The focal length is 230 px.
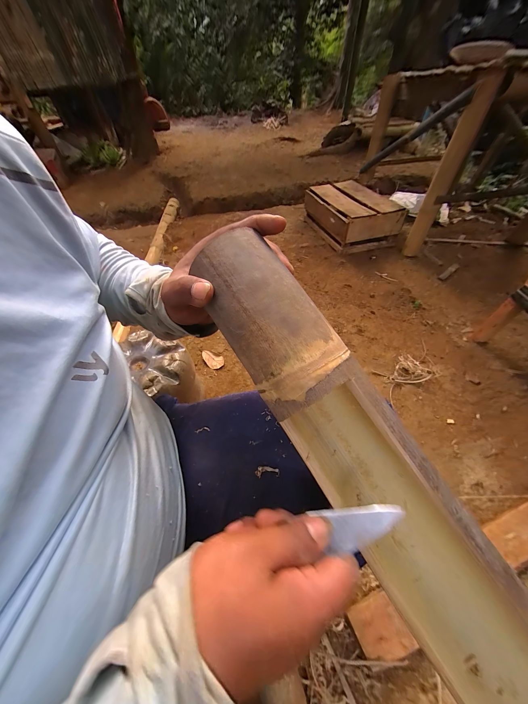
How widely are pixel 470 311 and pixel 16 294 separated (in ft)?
4.673

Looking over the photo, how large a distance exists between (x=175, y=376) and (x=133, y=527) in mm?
420

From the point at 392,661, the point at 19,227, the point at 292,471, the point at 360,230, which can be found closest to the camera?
the point at 19,227

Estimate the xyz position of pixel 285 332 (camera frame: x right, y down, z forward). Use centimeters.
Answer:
(1.6, -1.4, 16.8)

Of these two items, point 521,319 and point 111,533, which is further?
point 521,319

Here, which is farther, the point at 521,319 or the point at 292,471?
the point at 521,319

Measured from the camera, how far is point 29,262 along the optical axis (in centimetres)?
14.9

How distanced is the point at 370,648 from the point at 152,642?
583 mm

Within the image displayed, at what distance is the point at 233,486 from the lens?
0.241 meters

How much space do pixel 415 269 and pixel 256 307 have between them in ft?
4.506

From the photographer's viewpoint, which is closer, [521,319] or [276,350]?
[276,350]

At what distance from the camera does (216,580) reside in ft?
0.423

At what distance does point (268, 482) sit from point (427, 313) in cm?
109.2

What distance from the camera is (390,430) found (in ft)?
0.519

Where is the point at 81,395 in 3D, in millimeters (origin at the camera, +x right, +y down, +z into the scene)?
(-129, 31, 163)

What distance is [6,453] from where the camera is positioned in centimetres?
12.3

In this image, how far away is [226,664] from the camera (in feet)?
0.366

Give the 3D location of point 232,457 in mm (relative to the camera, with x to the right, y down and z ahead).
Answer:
(-33, 111, 244)

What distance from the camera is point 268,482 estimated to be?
229 mm

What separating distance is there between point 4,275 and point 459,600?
399 millimetres

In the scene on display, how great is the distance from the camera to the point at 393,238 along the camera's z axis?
1.346m

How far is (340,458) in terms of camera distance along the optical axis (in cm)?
21.2

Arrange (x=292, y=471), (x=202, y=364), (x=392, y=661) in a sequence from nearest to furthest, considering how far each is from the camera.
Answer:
1. (x=292, y=471)
2. (x=392, y=661)
3. (x=202, y=364)
